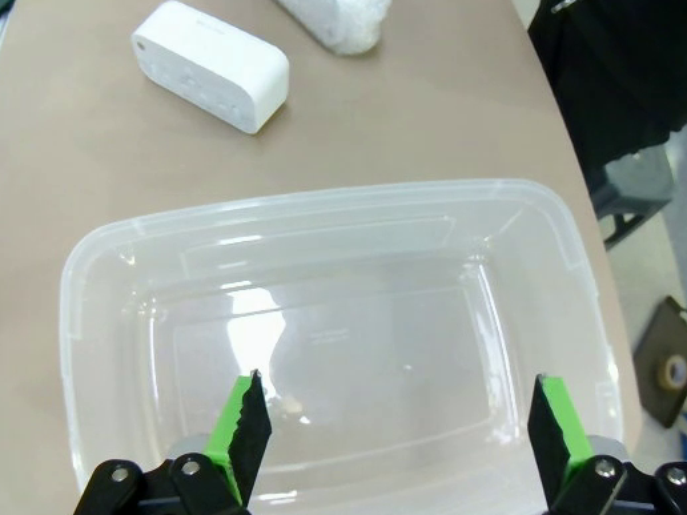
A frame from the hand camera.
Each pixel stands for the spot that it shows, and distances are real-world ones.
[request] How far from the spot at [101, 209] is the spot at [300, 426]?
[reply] 23.7 cm
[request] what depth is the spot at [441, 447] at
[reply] 34.7 cm
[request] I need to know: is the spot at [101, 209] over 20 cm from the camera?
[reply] yes
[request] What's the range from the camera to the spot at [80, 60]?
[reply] 40.9 cm
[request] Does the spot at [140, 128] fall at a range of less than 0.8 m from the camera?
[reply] yes
